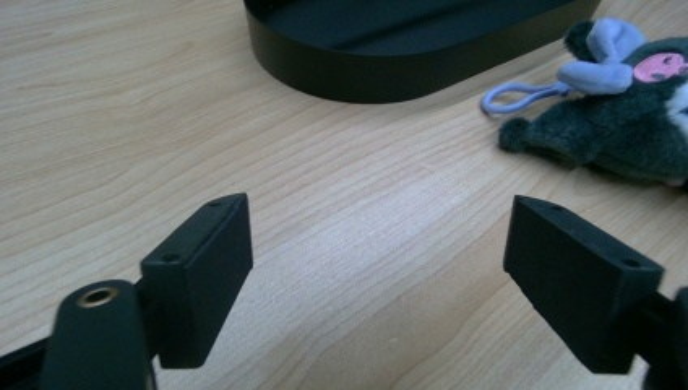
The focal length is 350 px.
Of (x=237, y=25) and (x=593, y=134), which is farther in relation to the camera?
(x=237, y=25)

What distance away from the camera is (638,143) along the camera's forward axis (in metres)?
0.150

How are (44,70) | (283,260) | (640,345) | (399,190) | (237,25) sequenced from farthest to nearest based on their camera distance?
(237,25), (44,70), (399,190), (283,260), (640,345)

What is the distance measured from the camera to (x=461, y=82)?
0.219 meters

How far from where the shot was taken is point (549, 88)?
0.615 feet

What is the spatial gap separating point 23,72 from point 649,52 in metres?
0.335

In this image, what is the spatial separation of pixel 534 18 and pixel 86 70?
277 mm

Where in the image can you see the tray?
(406, 49)

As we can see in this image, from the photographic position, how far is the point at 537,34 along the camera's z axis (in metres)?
0.235

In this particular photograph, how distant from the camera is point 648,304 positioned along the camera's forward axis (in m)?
0.061

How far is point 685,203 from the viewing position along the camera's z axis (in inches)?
6.51

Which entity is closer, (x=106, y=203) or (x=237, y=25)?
(x=106, y=203)

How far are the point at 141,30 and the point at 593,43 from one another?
0.274m

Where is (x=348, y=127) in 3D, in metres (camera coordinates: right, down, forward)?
(0.002, -0.036, 0.189)

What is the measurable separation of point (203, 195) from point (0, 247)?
0.259ft

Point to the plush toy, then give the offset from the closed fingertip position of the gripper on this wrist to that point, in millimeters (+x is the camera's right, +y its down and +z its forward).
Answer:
(625, 122), offset (112, -39, 37)

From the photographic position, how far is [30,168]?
6.50 inches

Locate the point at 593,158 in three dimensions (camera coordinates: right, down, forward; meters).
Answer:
(0.116, -0.017, 0.163)

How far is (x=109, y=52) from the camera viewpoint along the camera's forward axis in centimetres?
22.5
